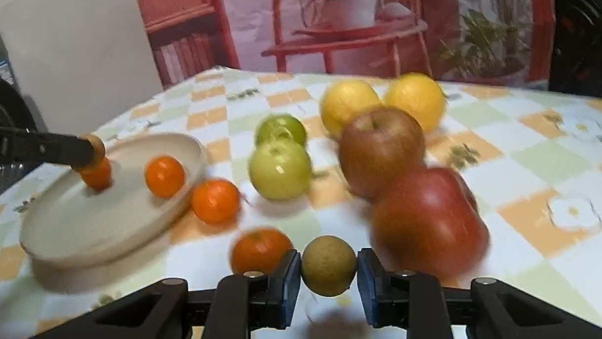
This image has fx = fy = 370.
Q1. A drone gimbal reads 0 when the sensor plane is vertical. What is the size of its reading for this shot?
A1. 30°

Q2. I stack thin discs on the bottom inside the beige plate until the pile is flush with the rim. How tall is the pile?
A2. 0.9 inches

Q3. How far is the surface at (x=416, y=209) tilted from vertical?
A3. 58°

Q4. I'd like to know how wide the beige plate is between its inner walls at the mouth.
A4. 7.3 inches

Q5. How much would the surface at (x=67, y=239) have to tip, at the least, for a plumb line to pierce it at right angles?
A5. 7°

